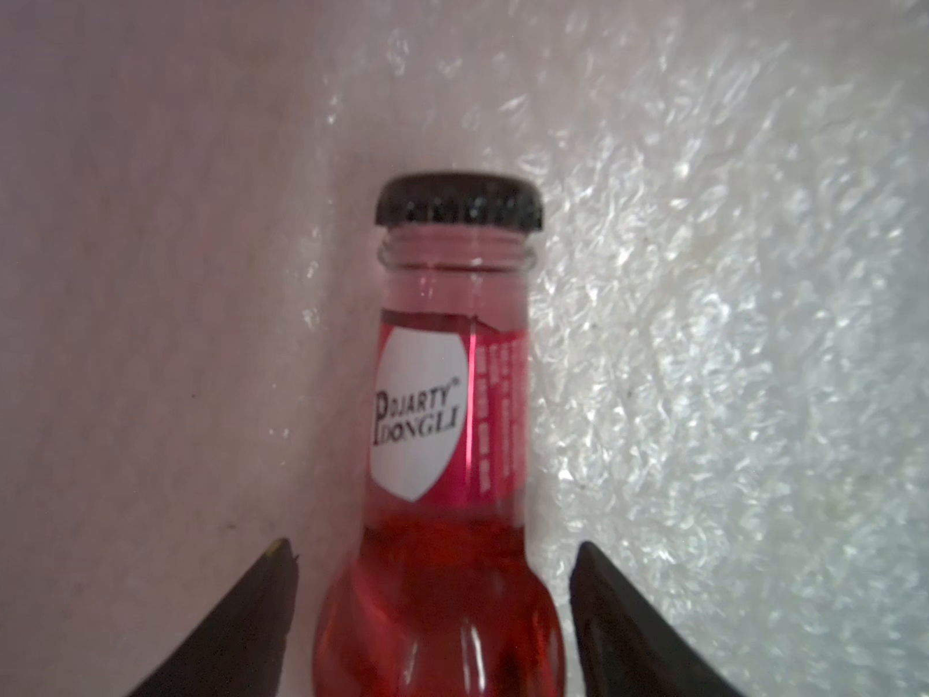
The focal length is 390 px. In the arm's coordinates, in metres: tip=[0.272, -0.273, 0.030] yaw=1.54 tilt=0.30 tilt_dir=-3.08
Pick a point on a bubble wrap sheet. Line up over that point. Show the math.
Bubble wrap sheet: at (129, 165)
Spot straight below the gripper: (428, 524)
Offset right in the image ≈ -0.070 m
Offset up in the image ≈ 0.089 m
Image right, in the arm's axes = (cos(yaw), sin(yaw)) = (cos(1.54), sin(1.54)) = (0.031, 1.000)
Image up, in the arm's axes = (-sin(yaw), cos(yaw)) = (-1.000, 0.031)
Move = offset right × image right + offset up × image up = -0.070 × (0.031, 1.000) + 0.089 × (-1.000, 0.031) = (-0.091, -0.067) m
Target = tip + move = (0.272, -0.273) + (-0.091, -0.067) = (0.181, -0.340) m
Distance to move = √((-0.091)² + (-0.067)²) = 0.113 m
Already lined up (within 0.02 m)? 0.113 ≥ 0.02, so no
